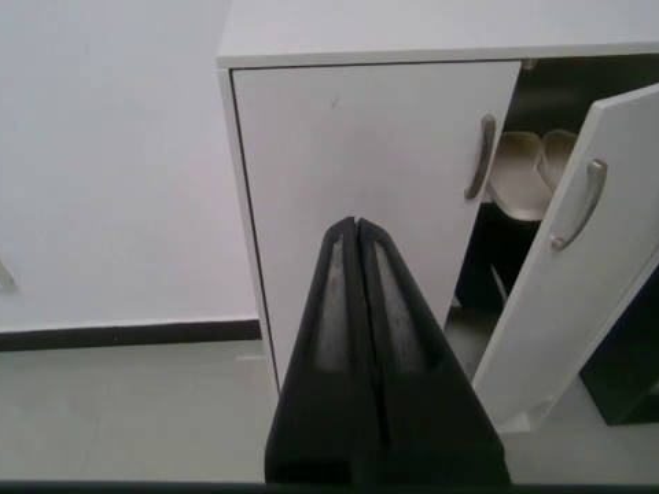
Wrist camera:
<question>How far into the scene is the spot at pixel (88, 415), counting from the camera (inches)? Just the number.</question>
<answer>34.7</answer>
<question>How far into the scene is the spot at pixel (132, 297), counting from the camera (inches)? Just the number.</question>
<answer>35.4</answer>
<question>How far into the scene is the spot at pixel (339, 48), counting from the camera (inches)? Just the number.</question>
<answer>13.4</answer>
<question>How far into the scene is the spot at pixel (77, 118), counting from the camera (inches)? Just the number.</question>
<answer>25.0</answer>
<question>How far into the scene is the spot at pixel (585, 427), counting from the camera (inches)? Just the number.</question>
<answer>34.9</answer>
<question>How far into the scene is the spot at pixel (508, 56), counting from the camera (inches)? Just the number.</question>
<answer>13.9</answer>
